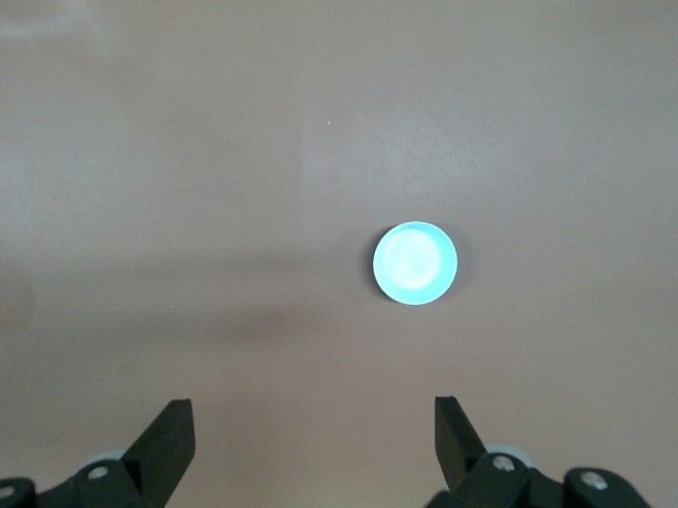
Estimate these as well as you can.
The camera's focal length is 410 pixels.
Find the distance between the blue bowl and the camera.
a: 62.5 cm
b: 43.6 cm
a
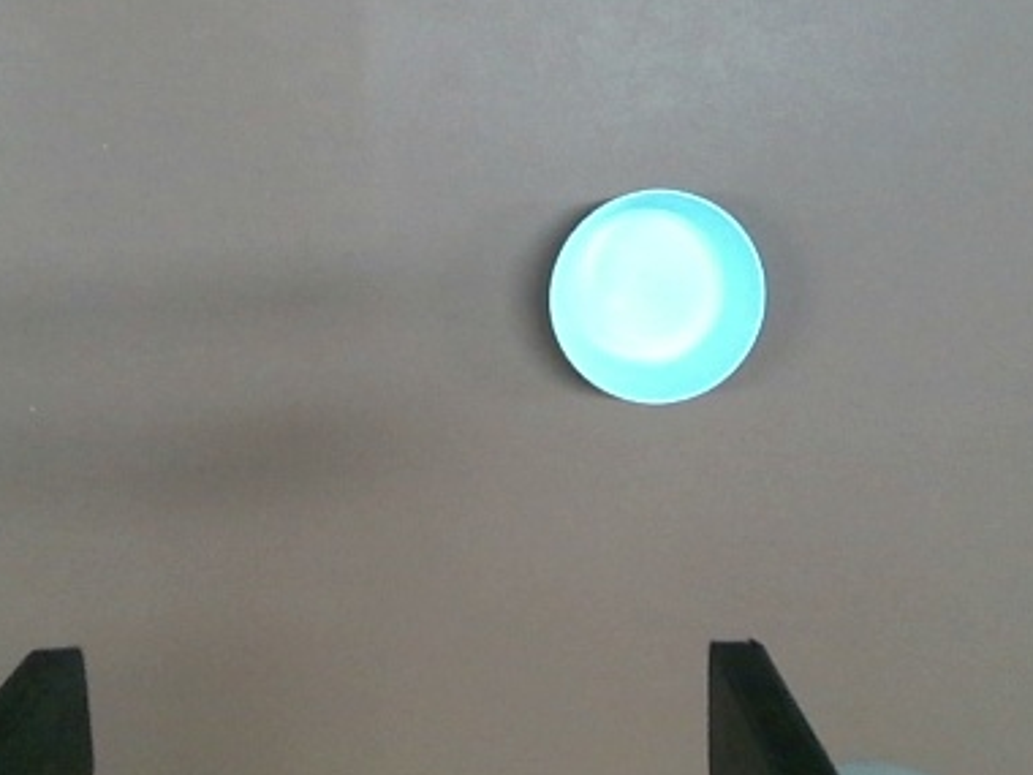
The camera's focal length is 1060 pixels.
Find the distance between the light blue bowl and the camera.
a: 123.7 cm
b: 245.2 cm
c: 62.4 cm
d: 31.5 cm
c
